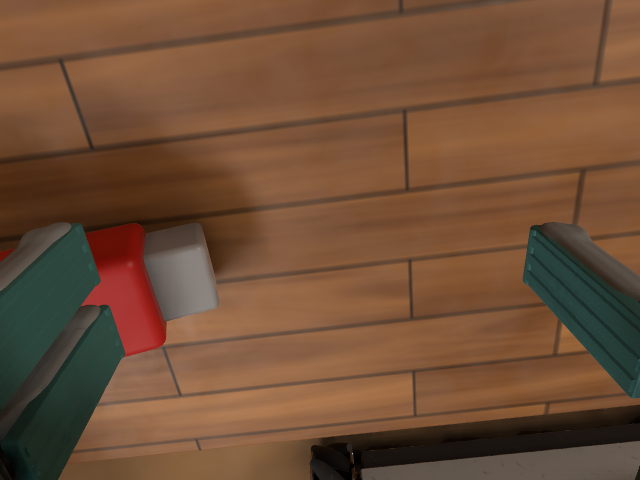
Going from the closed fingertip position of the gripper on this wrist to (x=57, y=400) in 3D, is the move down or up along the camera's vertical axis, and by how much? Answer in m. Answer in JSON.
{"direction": "down", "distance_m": 0.027}

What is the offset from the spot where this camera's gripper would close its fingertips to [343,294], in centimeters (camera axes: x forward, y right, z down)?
(25.4, 2.1, 3.7)

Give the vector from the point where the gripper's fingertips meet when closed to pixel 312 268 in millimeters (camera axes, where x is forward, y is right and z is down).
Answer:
(242, -5, 14)

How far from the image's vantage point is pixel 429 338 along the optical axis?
1.348 feet

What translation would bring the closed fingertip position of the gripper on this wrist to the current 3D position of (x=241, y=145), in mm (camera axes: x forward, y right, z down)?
(194, -55, -76)

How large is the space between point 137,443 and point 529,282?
0.455m

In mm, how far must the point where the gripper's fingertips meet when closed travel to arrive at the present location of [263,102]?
211

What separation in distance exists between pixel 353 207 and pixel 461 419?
0.847 feet

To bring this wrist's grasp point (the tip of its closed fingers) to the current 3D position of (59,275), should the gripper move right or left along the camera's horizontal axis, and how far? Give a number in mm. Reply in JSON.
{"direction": "left", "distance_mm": 61}

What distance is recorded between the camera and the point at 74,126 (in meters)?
0.317

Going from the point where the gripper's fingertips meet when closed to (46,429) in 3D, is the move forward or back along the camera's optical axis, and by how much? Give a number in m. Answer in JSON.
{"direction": "back", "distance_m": 0.034}

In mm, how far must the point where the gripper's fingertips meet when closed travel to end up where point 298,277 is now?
247

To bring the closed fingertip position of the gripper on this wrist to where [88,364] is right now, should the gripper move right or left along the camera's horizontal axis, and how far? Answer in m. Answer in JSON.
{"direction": "left", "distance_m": 0.059}

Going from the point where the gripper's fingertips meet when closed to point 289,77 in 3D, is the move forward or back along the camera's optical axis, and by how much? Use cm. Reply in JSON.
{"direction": "forward", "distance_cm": 17.3}

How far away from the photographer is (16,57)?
296 mm

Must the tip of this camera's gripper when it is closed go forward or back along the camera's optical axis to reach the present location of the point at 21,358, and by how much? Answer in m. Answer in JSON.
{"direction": "back", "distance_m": 0.039}

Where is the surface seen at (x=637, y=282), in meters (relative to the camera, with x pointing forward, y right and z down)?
(0.100, 0.069, 0.009)

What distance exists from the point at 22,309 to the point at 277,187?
0.835ft

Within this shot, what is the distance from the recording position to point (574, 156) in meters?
0.336

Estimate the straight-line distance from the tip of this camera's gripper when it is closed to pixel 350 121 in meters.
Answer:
0.210
